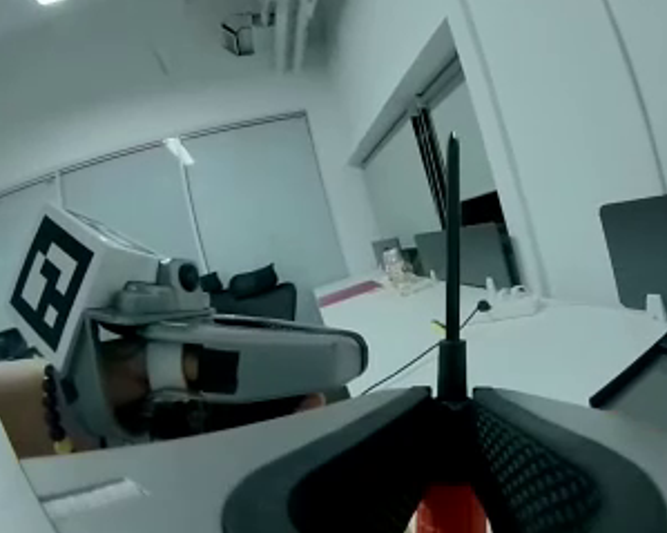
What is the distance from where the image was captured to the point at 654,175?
46.4 centimetres

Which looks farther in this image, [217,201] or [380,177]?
[217,201]

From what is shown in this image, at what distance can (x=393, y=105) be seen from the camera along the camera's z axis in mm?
1872

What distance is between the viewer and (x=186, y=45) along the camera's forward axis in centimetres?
303.0

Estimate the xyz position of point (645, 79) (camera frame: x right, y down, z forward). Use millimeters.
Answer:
(598, -377, 410)

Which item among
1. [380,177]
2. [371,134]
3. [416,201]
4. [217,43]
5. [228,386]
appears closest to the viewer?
[228,386]

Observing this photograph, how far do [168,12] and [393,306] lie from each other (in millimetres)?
3736

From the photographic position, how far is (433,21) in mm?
1080

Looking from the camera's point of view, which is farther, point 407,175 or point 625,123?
point 407,175

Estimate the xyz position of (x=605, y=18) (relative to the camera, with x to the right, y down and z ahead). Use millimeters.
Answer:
(544, -539, 440)

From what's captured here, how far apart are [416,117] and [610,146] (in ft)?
4.66

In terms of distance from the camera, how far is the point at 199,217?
3106 mm

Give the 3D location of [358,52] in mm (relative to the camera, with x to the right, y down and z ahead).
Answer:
(92, -1489, 2118)

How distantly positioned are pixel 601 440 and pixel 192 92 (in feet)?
12.22

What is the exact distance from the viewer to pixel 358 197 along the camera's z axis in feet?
10.47

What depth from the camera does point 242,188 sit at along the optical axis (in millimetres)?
3128

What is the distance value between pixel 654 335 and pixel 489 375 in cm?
33.1

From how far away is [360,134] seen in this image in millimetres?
2526

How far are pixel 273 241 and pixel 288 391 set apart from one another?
3.06 meters

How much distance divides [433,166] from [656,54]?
1.46 meters

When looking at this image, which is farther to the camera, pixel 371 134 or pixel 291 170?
pixel 291 170

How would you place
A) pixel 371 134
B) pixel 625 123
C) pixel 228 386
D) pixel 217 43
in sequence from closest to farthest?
pixel 228 386
pixel 625 123
pixel 371 134
pixel 217 43

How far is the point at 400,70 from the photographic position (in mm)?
1500
